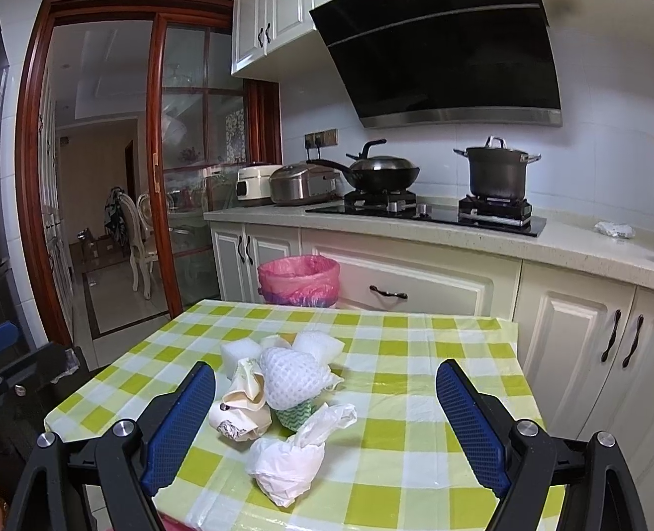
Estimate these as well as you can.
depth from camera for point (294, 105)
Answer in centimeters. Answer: 175.7cm
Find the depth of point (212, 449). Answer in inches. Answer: 13.2in
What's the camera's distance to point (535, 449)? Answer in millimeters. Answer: 58mm
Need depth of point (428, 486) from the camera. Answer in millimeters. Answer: 268mm
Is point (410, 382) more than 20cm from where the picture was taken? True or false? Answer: true
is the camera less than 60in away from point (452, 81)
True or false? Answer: true
